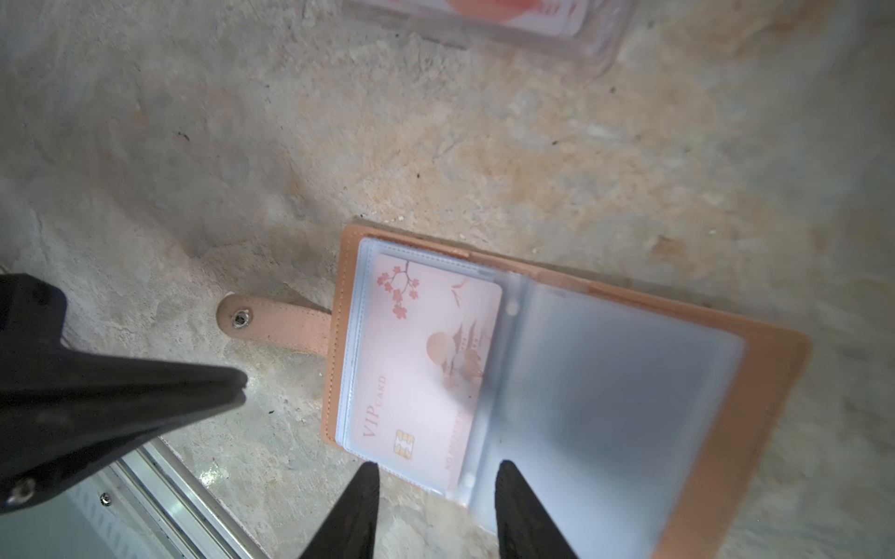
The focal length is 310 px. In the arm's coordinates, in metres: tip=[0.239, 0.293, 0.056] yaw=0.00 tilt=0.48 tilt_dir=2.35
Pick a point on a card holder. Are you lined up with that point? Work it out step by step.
Card holder: at (774, 383)
Where the gripper would land: (467, 416)
Offset right in the picture ≈ 0.097 m
Offset up in the picture ≈ 0.026 m
Picture right, in the arm's axes = (cos(yaw), sin(yaw)) = (cos(0.00), sin(0.00)) = (1.000, 0.000)
Picture up, in the arm's axes = (-sin(yaw), cos(yaw)) = (0.000, 1.000)
Move = offset right · picture right + offset up · picture up = 0.097 · (1.000, 0.000) + 0.026 · (0.000, 1.000) = (0.097, 0.026) m
Target = tip + move = (0.239, 0.293) + (0.097, 0.026) = (0.336, 0.319) m
Length of the move = √(0.097² + 0.026²) = 0.100 m
Lined up (within 0.02 m)? 0.100 ≥ 0.02, so no
